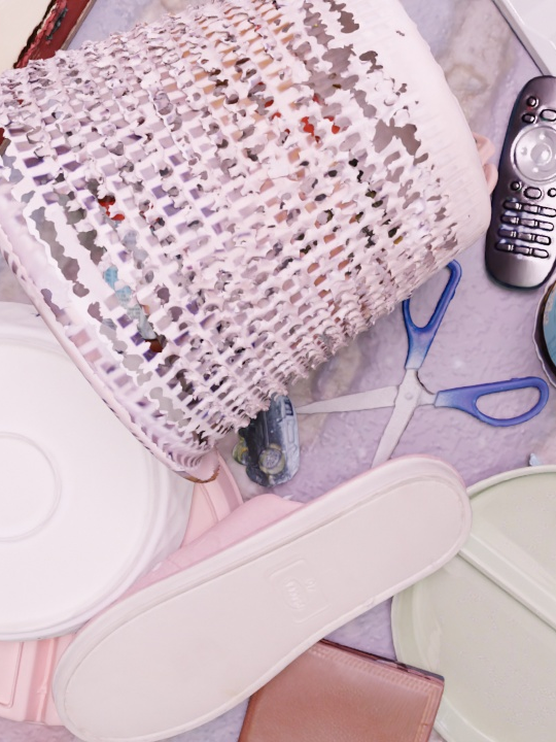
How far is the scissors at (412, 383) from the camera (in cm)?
62.2
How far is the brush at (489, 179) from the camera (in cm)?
58.8
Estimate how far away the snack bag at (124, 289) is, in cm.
58.4
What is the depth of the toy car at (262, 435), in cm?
59.7
